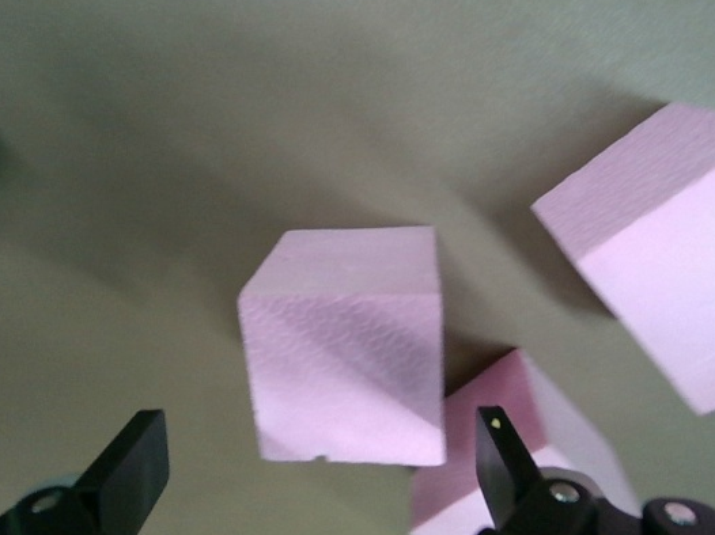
**Question:** If you traced a finger across the picture starting from its left side, would it hit the pink block located at 340,310 after the pink matte foam cube located at 449,507?
[A] yes
[B] no
**Answer:** B

**Question:** Is the pink matte foam cube located at 449,507's pixel column index in the image higher than the pink block located at 340,310's?
[A] yes
[B] no
**Answer:** A

